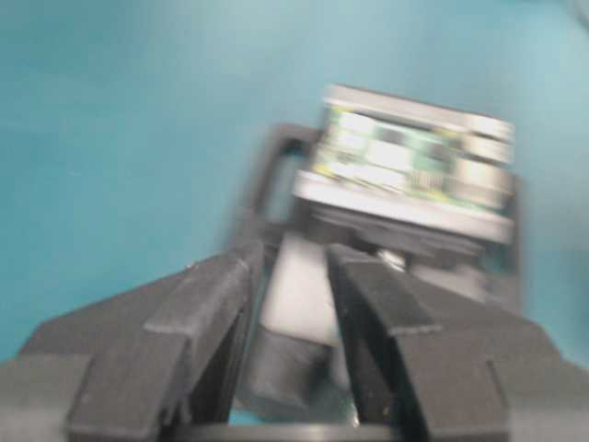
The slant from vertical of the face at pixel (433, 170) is 84 deg.
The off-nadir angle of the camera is 37 deg.
